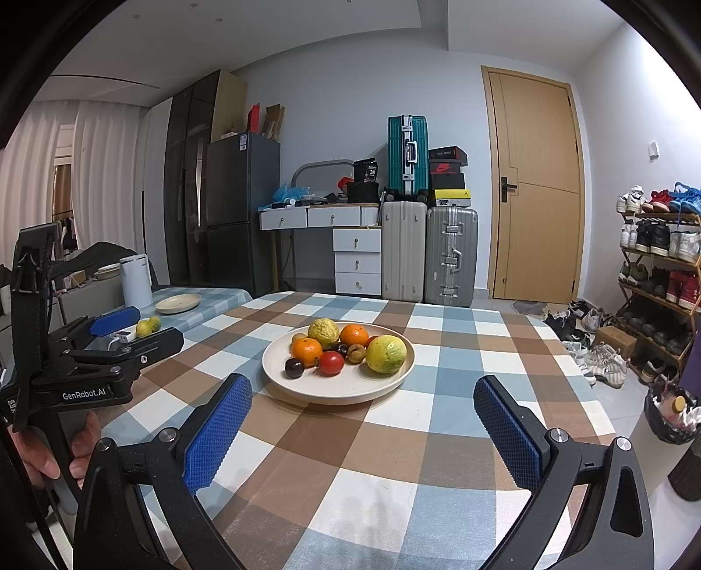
Q: What's the spatial distance between the white appliance near (135, 268) and the cream plate near (178, 303)? Round it.
A: 30 cm
Q: How broad is the yellow-green fruit near (385, 355)? Round it.
A: 5 cm
